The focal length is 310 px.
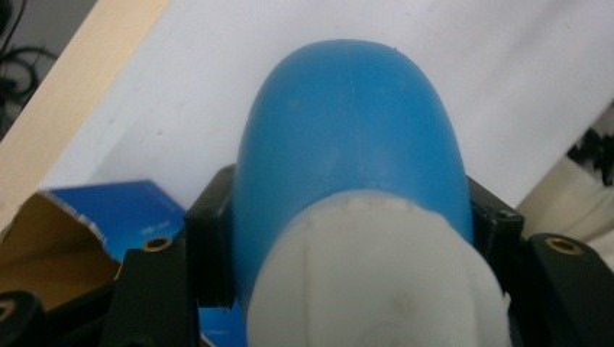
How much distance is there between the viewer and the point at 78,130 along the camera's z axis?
415mm

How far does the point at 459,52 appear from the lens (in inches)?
14.92

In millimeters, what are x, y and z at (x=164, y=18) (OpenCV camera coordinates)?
(-182, -200, 400)

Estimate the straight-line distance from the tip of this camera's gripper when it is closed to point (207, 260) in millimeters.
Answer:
53

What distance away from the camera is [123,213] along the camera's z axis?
11.68 inches

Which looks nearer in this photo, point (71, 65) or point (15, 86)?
point (71, 65)

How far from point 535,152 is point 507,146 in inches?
1.32

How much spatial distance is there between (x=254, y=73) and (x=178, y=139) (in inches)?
5.14

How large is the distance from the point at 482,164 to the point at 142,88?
17.42 inches

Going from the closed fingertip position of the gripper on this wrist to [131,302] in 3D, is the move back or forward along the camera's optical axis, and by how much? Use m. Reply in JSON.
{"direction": "back", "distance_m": 0.057}

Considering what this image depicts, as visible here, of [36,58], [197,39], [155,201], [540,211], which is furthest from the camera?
[36,58]

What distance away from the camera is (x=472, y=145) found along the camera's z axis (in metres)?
0.383

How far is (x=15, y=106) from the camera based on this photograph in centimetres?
114.9

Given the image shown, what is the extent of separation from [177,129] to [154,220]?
0.453 ft

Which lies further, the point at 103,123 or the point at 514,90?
the point at 103,123

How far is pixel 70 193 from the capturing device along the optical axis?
10.75 inches

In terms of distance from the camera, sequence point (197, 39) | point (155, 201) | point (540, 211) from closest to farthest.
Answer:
1. point (155, 201)
2. point (197, 39)
3. point (540, 211)

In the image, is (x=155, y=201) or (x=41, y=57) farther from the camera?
(x=41, y=57)

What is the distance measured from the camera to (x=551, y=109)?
1.233 ft

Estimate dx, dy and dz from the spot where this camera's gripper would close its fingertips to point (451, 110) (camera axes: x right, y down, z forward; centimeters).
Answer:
(16.8, -8.3, 27.1)

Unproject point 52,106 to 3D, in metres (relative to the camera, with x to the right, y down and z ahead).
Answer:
(-0.348, -0.092, 0.428)

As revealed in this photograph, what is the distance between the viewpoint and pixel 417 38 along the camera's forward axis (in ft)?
1.250

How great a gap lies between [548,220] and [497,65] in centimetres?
28.1

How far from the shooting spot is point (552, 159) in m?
0.379

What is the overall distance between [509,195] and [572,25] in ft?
0.709

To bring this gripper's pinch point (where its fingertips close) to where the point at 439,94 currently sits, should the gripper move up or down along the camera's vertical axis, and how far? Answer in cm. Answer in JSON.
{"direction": "up", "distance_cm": 10.3}

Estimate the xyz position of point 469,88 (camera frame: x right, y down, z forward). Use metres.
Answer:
(0.200, -0.103, 0.380)
